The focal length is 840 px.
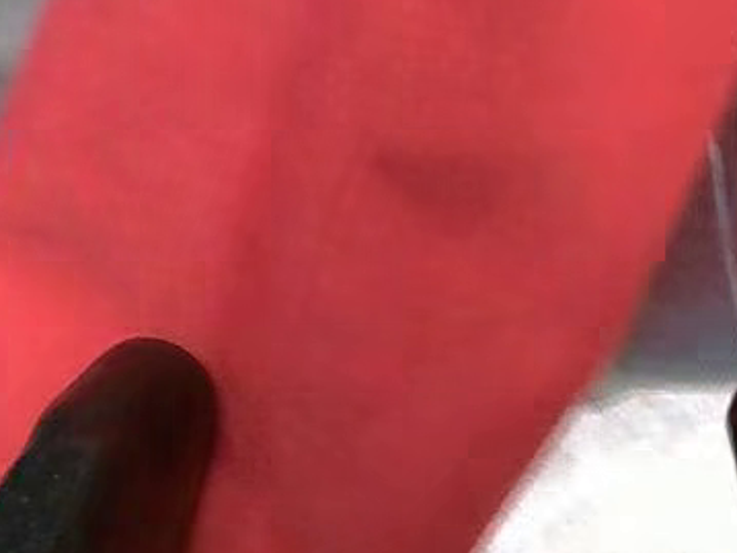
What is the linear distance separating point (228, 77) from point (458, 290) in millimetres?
41

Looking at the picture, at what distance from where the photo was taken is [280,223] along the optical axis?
0.098 metres

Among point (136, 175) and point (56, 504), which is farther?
point (136, 175)

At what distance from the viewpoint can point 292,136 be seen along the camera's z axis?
99 mm

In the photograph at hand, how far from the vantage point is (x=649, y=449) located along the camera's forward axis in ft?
2.184

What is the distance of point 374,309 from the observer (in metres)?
0.090

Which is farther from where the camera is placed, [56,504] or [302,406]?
[302,406]

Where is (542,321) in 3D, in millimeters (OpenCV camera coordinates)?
(17, 5, 83)

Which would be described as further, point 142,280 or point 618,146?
point 142,280

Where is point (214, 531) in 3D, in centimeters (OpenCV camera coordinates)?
(-1.7, 2.8, 8.9)

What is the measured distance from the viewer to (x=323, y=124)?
9.7 cm

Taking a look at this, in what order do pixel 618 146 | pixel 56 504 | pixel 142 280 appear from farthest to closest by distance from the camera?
1. pixel 142 280
2. pixel 618 146
3. pixel 56 504

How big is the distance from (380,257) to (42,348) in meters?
0.048

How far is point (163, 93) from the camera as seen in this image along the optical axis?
0.355 ft

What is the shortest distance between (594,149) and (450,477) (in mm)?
37

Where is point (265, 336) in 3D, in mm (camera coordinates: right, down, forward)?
(-12, 7, 96)

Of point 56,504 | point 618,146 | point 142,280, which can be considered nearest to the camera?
point 56,504

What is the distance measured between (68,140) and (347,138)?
0.041 meters

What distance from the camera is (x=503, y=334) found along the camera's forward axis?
0.275 feet

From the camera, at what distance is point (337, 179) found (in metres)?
0.095

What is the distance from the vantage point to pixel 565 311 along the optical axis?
82 millimetres
